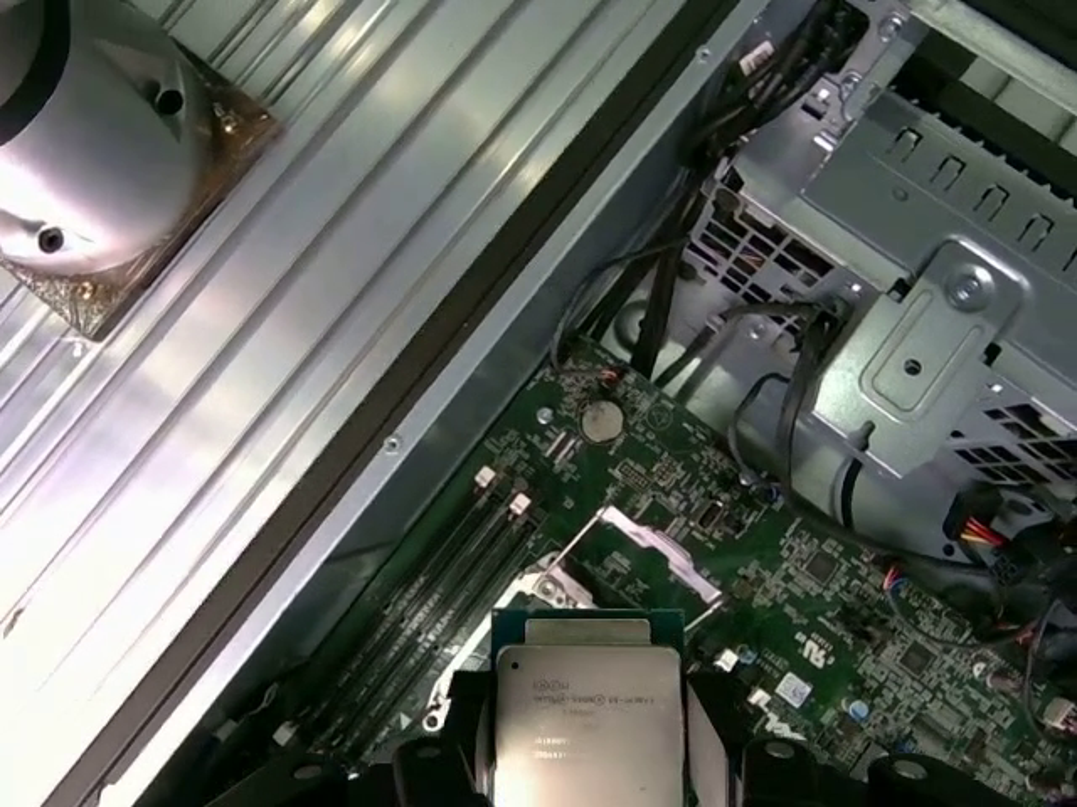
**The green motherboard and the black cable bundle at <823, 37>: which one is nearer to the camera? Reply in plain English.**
The closer one is the black cable bundle.

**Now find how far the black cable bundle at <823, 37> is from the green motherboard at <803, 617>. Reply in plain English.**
They're about 23.9 cm apart.

